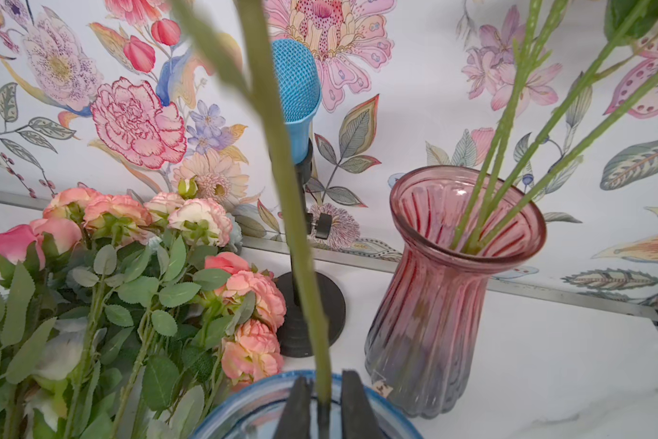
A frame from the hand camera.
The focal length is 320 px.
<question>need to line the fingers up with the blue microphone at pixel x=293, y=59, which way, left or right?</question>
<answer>left</answer>
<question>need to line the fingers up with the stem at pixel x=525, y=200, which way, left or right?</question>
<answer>right</answer>
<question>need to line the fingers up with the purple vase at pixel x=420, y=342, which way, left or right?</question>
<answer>right</answer>
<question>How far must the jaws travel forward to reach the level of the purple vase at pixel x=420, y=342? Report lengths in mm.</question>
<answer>132</answer>
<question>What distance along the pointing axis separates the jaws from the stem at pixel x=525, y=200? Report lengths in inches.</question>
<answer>5.4</answer>
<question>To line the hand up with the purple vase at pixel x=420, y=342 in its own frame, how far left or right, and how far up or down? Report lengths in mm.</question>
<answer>right: 80, down: 118</answer>
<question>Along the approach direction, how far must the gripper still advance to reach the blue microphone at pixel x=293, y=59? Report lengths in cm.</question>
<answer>16.0</answer>
